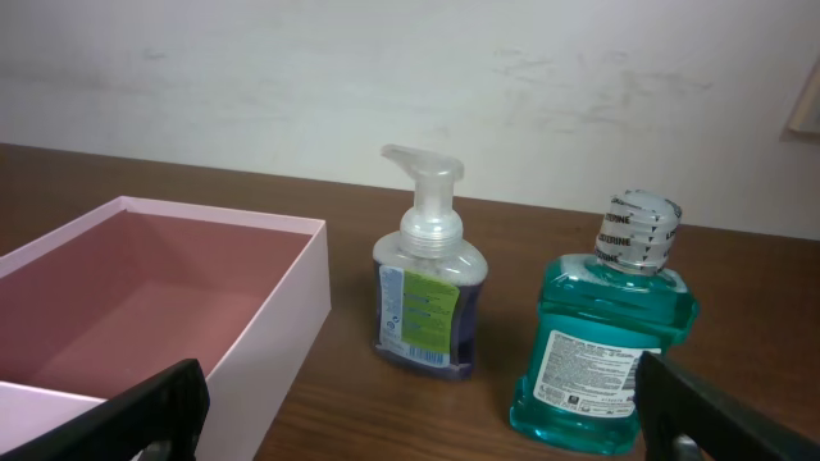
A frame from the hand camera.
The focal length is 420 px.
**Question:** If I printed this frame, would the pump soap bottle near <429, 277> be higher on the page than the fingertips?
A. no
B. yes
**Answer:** B. yes

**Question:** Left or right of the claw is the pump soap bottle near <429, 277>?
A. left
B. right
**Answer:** B. right

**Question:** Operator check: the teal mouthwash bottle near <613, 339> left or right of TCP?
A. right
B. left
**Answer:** A. right

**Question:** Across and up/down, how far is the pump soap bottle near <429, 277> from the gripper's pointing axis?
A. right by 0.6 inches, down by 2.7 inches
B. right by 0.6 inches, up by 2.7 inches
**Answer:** A. right by 0.6 inches, down by 2.7 inches

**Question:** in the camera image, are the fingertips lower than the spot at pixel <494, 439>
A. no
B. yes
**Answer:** A. no

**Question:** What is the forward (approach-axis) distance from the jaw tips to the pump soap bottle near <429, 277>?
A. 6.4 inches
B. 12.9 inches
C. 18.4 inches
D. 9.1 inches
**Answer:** A. 6.4 inches

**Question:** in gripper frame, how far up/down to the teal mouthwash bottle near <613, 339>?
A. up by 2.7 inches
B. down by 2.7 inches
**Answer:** B. down by 2.7 inches

